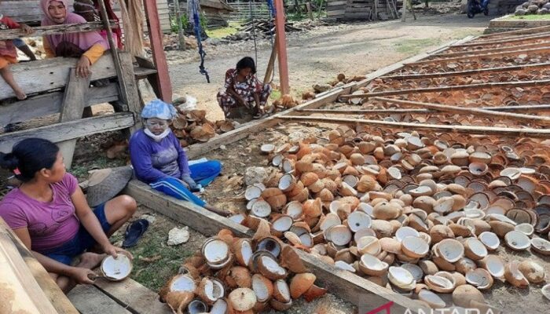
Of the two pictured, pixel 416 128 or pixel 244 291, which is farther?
pixel 416 128

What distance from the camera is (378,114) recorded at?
4988 mm

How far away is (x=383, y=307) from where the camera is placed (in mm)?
2107

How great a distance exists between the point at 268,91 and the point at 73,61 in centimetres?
243

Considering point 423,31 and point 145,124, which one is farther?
point 423,31

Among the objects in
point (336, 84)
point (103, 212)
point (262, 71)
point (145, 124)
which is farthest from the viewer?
point (262, 71)

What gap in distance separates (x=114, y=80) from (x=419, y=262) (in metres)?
3.80

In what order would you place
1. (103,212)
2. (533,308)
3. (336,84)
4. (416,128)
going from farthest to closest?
(336,84) > (416,128) > (103,212) > (533,308)

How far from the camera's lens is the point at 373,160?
3.80 metres

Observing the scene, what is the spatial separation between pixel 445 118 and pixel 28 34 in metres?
4.42

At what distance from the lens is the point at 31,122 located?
5887mm

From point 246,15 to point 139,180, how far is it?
2002 centimetres

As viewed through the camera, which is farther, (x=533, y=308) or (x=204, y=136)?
(x=204, y=136)

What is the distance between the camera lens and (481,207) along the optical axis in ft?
9.93

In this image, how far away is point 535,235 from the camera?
272 cm

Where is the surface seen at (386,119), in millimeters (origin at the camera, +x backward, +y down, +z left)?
(-4855, -451, -1344)

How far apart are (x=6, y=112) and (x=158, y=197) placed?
2.00 m

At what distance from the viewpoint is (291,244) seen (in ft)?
8.53

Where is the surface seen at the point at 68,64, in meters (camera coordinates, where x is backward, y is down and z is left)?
(-4.18, -0.96, 2.14)

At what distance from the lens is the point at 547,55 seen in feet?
23.5

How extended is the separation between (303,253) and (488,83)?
13.7 ft

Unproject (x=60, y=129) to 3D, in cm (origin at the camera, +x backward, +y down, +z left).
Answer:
(-409, -28, 219)

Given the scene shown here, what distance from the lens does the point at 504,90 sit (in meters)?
5.32
